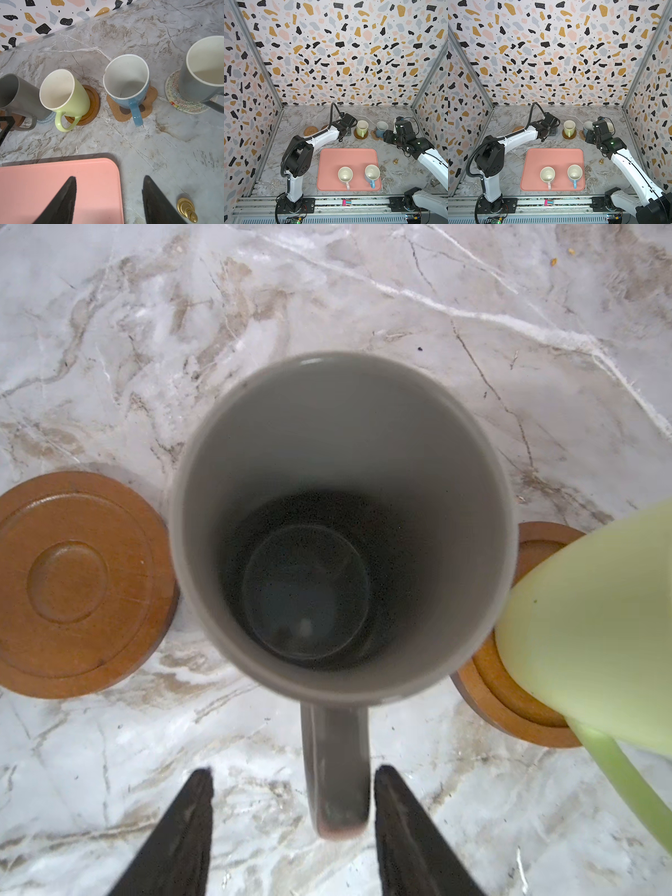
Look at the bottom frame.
Say the depth of the bare wooden disc at x=64, y=583.
roughly 19 cm

gripper has to go left to reach the bare wooden disc at x=64, y=583?
yes

